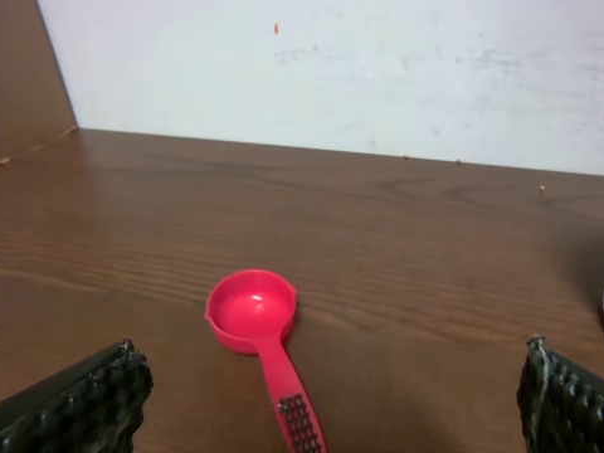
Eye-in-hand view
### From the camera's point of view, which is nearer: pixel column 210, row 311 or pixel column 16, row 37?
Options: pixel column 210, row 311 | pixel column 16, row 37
pixel column 210, row 311

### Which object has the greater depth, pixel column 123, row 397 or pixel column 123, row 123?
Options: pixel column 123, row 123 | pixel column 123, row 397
pixel column 123, row 123

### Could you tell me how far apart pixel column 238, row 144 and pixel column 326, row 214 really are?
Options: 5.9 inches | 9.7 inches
9.7 inches

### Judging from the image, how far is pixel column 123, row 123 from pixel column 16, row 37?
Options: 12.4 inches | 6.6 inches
6.6 inches

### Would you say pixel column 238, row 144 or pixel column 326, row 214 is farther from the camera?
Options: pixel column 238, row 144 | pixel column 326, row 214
pixel column 238, row 144

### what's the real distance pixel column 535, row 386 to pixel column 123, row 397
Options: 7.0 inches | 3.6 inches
3.6 inches

